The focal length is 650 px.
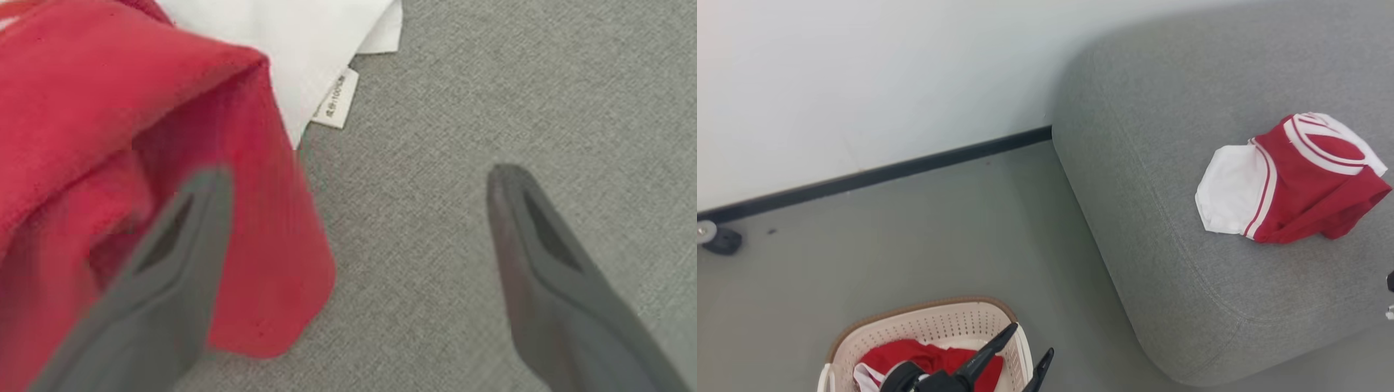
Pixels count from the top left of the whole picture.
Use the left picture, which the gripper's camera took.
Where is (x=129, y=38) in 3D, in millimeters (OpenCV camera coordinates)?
(-40, -29, 120)

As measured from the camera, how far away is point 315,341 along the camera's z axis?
0.578 ft

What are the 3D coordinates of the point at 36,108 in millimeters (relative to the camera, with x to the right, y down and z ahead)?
(-54, -15, 112)

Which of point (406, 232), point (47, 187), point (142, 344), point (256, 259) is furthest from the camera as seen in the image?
point (406, 232)

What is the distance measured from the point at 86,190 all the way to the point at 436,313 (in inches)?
4.02

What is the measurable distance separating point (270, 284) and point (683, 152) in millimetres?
139

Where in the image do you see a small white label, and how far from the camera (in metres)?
(335, 100), 0.220 metres

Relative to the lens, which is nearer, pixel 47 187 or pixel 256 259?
pixel 47 187

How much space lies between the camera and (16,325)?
0.399 ft

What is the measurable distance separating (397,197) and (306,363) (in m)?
0.06

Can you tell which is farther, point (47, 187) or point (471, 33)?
point (471, 33)

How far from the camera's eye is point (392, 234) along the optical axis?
190 millimetres

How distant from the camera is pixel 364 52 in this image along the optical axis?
0.23 meters

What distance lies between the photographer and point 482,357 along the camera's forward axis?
175 mm

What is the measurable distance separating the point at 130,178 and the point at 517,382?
0.377ft

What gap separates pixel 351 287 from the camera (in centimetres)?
18.3

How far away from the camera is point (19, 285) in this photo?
0.12 meters

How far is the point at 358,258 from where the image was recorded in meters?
0.19
